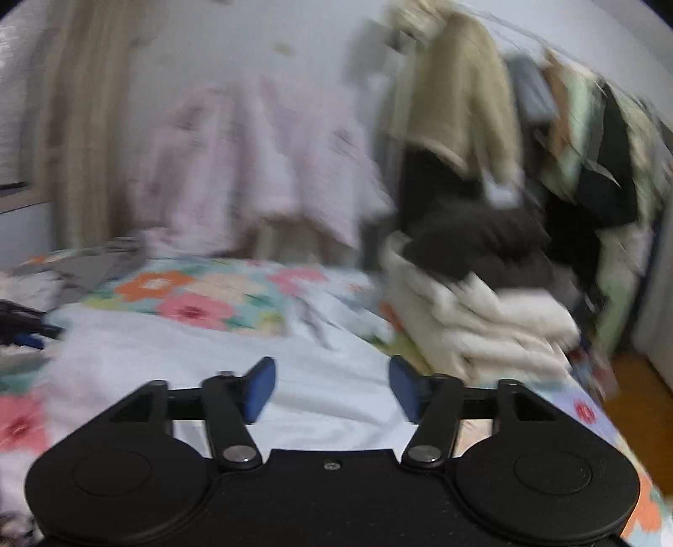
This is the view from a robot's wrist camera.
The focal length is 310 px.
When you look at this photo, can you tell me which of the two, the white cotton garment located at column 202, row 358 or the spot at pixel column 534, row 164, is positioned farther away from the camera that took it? spot at pixel column 534, row 164
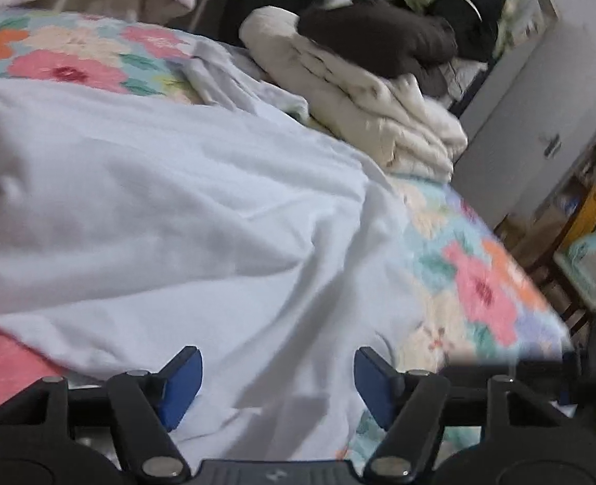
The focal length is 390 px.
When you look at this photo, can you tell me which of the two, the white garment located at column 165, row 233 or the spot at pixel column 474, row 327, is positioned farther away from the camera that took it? spot at pixel column 474, row 327
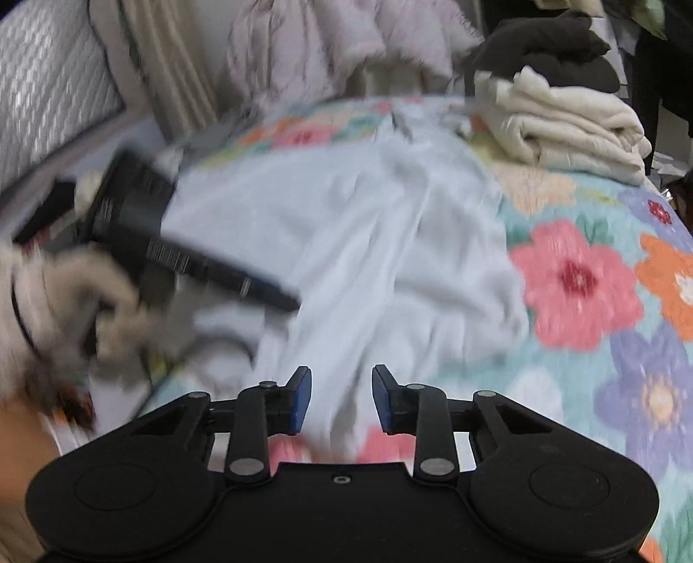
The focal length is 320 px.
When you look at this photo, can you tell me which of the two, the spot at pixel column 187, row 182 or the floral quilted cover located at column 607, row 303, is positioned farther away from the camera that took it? spot at pixel column 187, row 182
